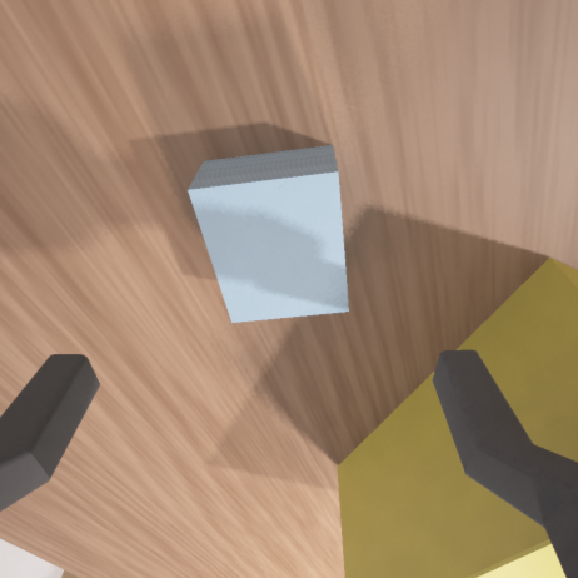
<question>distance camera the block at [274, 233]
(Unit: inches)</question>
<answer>3.8 in or so.</answer>
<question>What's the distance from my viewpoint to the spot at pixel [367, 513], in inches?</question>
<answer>It's about 6.7 in away.</answer>
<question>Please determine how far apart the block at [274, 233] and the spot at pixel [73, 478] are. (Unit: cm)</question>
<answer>roughly 20.5 cm</answer>
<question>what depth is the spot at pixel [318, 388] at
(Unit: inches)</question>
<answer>Roughly 6.5 in.</answer>
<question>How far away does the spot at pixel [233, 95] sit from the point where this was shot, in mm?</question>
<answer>About 94 mm.</answer>
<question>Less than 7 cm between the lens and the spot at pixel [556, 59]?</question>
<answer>No</answer>
